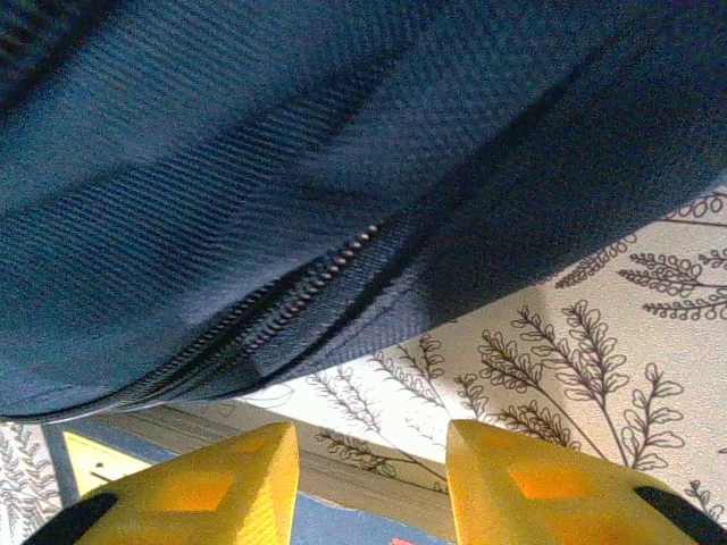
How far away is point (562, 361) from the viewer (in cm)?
9.3

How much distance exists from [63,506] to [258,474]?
195 mm

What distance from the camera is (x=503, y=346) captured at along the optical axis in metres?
0.099

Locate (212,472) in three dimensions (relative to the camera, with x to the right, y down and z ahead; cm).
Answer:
(-2.5, 3.2, 7.1)

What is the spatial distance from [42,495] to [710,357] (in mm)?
267

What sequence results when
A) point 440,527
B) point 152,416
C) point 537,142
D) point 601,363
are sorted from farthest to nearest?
point 152,416 → point 440,527 → point 601,363 → point 537,142

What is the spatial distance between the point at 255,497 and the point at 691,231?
0.087 metres

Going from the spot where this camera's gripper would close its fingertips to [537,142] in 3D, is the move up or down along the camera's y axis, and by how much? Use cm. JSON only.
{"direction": "up", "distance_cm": 5.6}

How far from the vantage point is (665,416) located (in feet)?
0.282

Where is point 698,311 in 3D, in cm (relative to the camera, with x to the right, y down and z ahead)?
(6.1, 0.7, 8.1)

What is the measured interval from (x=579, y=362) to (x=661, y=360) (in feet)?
0.048

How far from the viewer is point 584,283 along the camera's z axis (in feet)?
0.293

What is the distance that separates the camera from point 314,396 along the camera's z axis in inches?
4.91

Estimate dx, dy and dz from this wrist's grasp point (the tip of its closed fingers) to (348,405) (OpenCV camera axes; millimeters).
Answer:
(-6, 1, 27)

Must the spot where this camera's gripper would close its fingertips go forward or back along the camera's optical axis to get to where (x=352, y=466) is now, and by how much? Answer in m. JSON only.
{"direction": "forward", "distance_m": 0.029}

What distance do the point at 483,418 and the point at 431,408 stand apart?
13 millimetres

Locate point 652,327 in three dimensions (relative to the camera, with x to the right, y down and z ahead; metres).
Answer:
(0.055, 0.011, 0.085)

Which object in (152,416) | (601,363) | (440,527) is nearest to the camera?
(601,363)

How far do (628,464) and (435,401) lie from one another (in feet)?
0.137

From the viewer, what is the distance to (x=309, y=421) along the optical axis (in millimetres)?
127

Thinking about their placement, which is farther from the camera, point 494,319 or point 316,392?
point 316,392

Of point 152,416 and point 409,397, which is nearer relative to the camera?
point 409,397

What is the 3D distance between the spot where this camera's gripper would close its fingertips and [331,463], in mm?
39

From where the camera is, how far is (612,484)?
0.063 meters

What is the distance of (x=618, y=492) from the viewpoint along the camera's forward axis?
6.1 centimetres

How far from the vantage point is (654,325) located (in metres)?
0.085

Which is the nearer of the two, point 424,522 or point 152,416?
point 424,522
